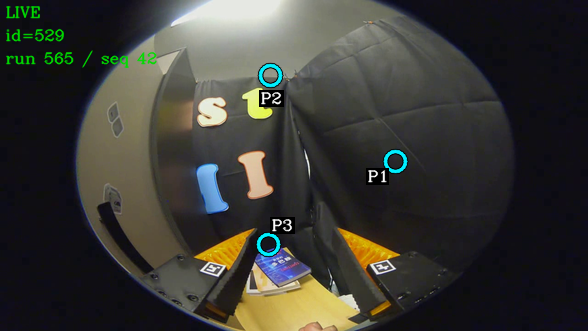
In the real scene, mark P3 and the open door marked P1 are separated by 93 cm, point to point.
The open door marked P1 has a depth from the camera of 41 cm.
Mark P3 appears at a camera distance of 88 cm.
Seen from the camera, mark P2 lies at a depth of 95 cm.
